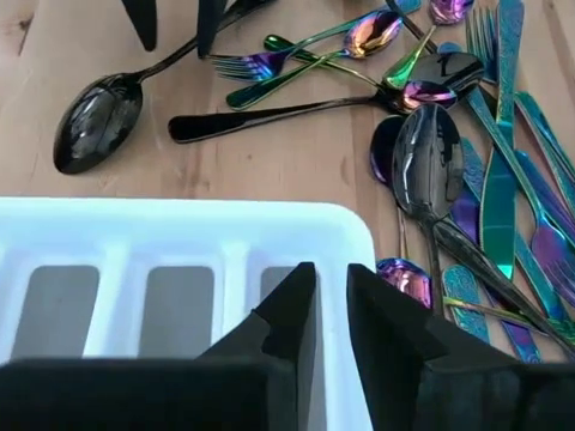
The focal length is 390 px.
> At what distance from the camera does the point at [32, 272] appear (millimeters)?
202 millimeters
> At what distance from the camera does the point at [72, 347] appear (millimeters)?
191 millimeters
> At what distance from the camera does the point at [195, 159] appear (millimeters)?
235 millimeters
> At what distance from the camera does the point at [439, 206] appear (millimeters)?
226 millimeters
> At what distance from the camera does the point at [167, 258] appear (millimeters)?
209 millimeters
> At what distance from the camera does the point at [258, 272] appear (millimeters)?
210 millimeters
